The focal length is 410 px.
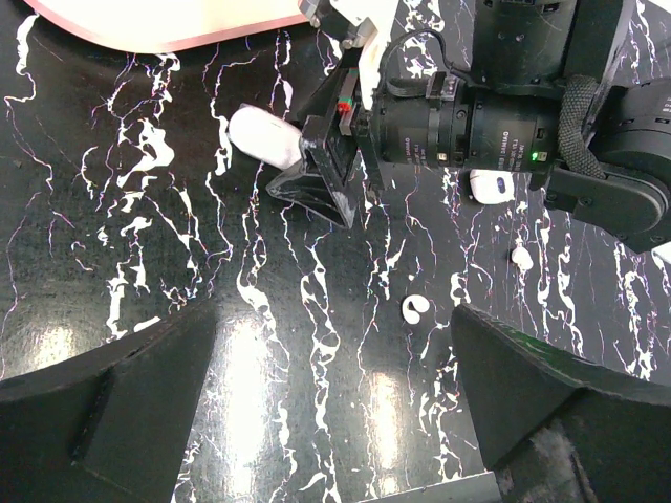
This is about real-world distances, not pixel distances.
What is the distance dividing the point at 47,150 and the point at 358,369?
0.295 metres

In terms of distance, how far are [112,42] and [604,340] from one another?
0.615 meters

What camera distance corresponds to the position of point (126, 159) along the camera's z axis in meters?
0.308

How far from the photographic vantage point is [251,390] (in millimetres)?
322

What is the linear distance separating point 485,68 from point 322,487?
32.8 centimetres

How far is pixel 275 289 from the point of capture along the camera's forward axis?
34.3 centimetres

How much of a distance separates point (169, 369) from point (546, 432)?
3.59 inches

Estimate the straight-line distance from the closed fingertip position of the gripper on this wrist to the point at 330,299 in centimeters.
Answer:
21.5

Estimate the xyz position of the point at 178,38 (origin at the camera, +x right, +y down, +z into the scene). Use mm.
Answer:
(-123, -169, 314)

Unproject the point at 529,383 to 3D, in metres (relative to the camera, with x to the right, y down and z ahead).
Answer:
(0.042, 0.028, 0.089)

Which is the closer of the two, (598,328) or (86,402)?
(86,402)

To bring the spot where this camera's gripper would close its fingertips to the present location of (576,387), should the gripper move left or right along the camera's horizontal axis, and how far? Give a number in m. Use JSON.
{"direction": "right", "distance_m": 0.045}

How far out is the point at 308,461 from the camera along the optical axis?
1.093 ft

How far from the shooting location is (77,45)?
30.4 cm

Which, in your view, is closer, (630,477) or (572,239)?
(630,477)

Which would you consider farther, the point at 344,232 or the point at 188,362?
the point at 344,232

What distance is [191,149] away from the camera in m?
0.330

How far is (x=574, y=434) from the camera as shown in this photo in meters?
0.073

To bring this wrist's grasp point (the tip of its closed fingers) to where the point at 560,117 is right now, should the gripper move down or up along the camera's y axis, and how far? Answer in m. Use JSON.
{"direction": "up", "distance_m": 0.090}

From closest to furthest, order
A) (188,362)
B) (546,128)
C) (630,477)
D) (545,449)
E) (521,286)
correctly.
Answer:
(630,477) < (545,449) < (188,362) < (546,128) < (521,286)

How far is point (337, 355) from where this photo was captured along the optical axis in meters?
0.358

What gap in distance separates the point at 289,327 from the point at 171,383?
0.771 ft

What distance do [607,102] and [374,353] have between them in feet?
0.847

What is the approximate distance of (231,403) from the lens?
31.4 centimetres

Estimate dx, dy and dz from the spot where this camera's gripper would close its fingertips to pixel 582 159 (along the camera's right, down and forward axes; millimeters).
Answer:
(126, -68, 56)

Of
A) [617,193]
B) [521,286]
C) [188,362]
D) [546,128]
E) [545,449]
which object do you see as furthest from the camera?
[521,286]

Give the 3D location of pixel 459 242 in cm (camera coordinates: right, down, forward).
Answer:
(13.2, -1.4, 43.8)
